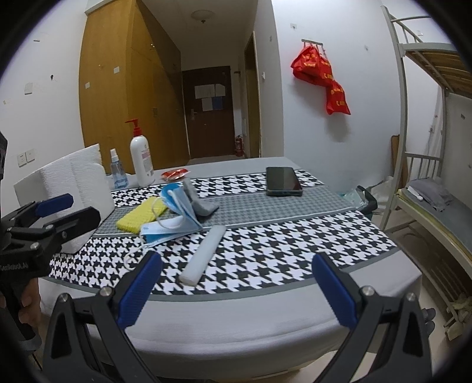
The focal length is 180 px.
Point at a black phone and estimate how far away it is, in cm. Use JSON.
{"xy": [282, 182], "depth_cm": 39.4}
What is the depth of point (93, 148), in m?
0.278
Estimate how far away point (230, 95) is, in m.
3.384
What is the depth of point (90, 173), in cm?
27.4
